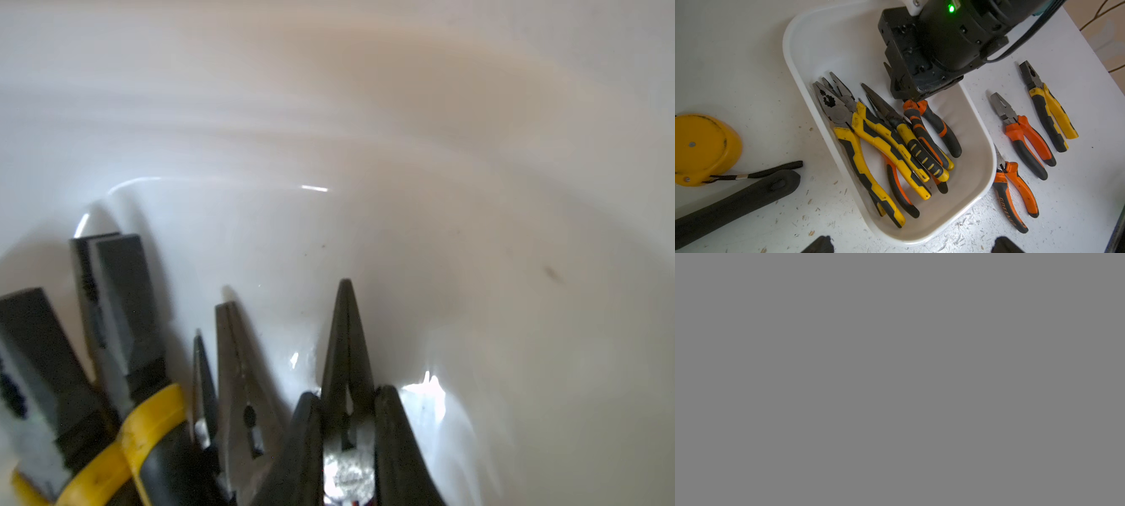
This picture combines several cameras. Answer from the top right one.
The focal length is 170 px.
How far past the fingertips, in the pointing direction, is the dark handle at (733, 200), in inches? 2.5 inches along the approach axis.
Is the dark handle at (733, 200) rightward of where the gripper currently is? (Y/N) N.
